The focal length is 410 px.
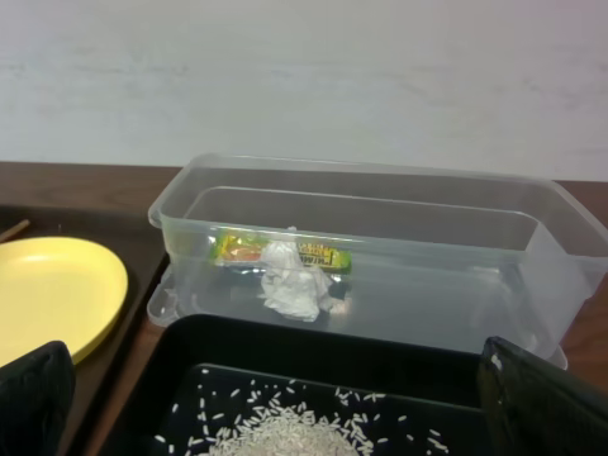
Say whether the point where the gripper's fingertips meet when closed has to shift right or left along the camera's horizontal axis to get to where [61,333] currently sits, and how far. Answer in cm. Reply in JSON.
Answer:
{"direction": "left", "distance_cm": 18.0}

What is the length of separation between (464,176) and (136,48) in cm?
42.9

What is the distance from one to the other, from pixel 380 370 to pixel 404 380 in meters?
0.017

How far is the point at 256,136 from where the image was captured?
57.8 centimetres

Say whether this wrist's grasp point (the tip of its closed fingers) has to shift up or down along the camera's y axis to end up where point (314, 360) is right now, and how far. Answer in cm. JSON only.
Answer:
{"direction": "down", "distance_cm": 5.5}

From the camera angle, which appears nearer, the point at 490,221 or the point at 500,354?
the point at 500,354

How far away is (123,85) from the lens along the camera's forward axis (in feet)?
1.762

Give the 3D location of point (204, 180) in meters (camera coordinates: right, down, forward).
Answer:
(-0.089, -0.042, 0.358)

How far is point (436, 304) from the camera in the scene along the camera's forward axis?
0.369m

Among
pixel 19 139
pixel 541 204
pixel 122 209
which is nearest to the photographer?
pixel 541 204

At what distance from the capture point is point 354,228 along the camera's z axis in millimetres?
403

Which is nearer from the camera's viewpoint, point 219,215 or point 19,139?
point 219,215

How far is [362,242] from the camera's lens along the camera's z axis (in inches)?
10.40

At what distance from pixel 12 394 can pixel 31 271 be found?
0.357 m

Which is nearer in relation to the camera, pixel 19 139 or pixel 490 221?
pixel 490 221

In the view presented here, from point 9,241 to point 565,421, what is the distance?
483mm

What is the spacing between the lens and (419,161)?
60.1 cm

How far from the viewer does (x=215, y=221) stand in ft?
1.245

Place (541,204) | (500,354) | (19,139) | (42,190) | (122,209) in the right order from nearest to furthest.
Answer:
1. (500,354)
2. (541,204)
3. (122,209)
4. (42,190)
5. (19,139)

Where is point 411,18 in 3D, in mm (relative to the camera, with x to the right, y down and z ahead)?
(128, -254, 506)

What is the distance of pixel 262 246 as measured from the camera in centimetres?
28.5

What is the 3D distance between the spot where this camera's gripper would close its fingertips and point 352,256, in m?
0.193

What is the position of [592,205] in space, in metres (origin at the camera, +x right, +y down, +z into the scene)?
(0.369, -0.029, 0.560)

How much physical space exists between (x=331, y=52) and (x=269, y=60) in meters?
0.079

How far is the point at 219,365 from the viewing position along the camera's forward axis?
0.290m

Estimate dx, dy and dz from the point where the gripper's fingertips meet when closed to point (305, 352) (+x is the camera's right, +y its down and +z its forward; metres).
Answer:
(0.010, 0.050, 0.184)

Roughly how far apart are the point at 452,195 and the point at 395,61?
0.239 metres
